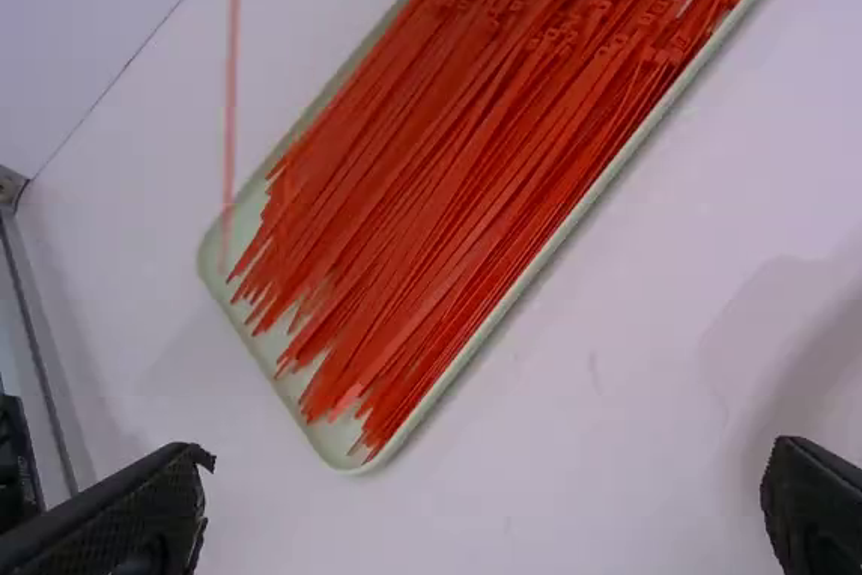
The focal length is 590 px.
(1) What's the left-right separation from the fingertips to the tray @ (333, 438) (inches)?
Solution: Left 3.4 inches
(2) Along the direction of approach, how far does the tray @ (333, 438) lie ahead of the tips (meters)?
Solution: About 0.181 meters
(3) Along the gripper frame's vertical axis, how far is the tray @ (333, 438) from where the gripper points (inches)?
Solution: Down 6.4 inches
